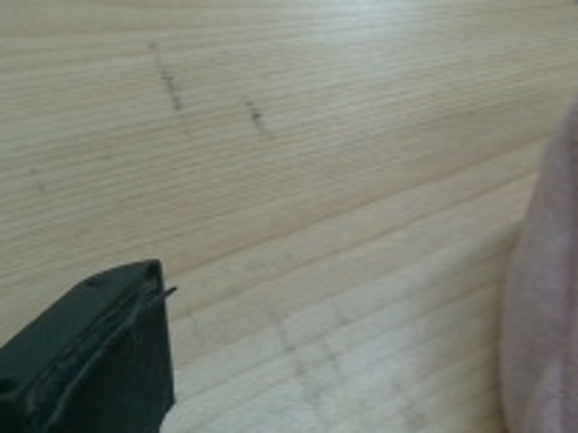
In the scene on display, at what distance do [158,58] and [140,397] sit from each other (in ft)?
0.455

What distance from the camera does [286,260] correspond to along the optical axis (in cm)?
16.8

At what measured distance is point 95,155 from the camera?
0.592ft

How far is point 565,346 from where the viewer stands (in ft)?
0.426

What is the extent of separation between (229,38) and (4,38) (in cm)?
6.7

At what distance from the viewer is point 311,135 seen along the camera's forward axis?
0.193m

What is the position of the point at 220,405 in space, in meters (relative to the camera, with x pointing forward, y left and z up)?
(0.145, 0.016, -0.044)

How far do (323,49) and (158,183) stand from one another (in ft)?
0.255

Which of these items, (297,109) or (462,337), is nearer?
(462,337)

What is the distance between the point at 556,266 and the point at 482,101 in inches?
3.73

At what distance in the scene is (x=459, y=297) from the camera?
16.7 cm

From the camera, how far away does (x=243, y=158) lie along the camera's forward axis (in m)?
0.186

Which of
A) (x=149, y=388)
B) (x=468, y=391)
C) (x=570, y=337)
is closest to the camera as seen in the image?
(x=149, y=388)

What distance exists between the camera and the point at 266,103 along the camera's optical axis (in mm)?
198

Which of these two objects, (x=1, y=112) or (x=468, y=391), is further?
(x=1, y=112)

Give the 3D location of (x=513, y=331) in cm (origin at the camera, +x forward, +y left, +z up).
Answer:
(14.4, -5.5, -2.8)

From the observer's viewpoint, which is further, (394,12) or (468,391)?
(394,12)

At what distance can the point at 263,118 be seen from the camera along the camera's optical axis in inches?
7.68

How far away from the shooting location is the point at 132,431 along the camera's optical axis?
86 mm

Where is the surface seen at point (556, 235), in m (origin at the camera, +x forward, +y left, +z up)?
(0.131, -0.059, -0.004)

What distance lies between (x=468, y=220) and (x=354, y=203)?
35 millimetres

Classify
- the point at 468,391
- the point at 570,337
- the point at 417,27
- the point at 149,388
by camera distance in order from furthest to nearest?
1. the point at 417,27
2. the point at 468,391
3. the point at 570,337
4. the point at 149,388

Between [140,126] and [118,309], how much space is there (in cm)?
11.2
